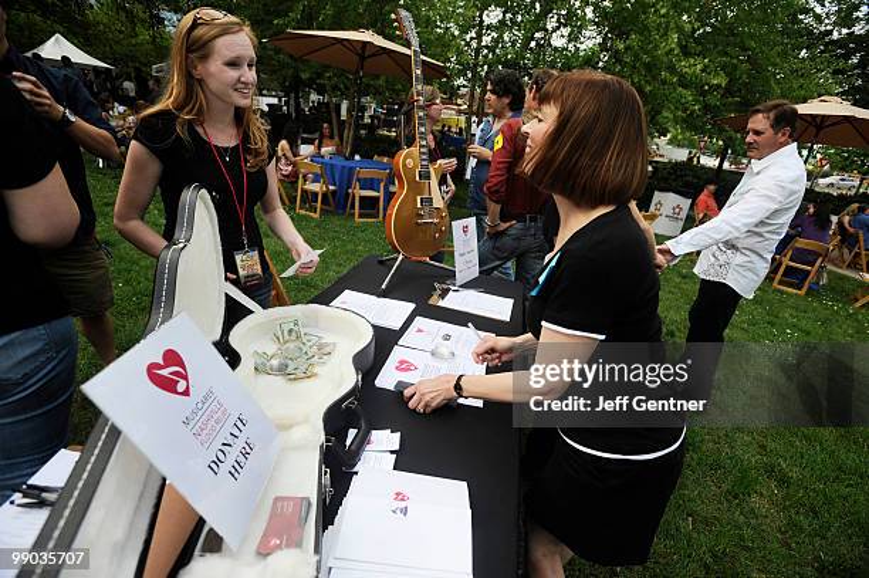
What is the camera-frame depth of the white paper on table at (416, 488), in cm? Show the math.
Edge pixels: (351, 482), (469, 495)
Real size parallel to the image plane ≈ 29.7 cm
Apparent size = √((469 - 351)² + (495 - 482)²) = 119 px
Focal length ≈ 440 px
Distance = focal length · real size / apparent size = 440 · 29.7 / 119 = 109.8 cm
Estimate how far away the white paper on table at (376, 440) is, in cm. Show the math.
Edge pixels: (346, 439), (400, 440)
Real size parallel to the image plane ≈ 15.7 cm
Apparent size = √((400 - 346)² + (440 - 439)²) = 54 px
Distance = focal length · real size / apparent size = 440 · 15.7 / 54 = 127.9 cm
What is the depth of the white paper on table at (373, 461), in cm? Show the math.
Edge pixels: (350, 470), (393, 468)
Real size parallel to the image plane ≈ 11.8 cm
Apparent size = √((393 - 350)² + (470 - 468)²) = 43 px
Distance = focal length · real size / apparent size = 440 · 11.8 / 43 = 120.7 cm
